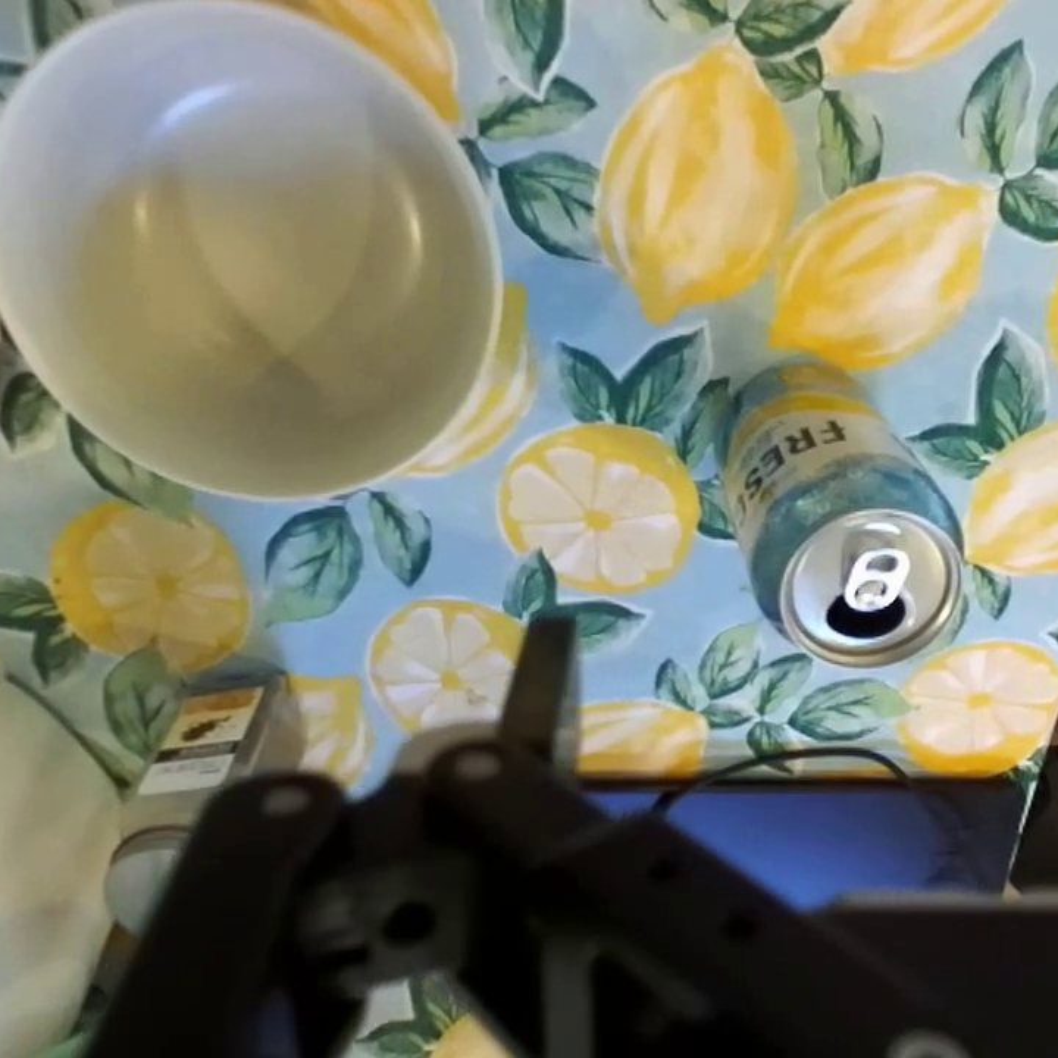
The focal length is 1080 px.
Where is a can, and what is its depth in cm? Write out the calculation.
Location: (842, 516)
Opposite edges: (739, 545), (933, 480)
Size in pixels = √((933 - 739)² + (545 - 480)²) = 205 px
Actual size ≈ 6.0 cm
Distance from the camera = focal length · actual size / size in pixels = 1080 · 6.0 / 205 = 31.6 cm
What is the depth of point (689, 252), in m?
0.385
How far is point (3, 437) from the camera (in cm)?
39.2
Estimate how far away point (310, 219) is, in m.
0.361
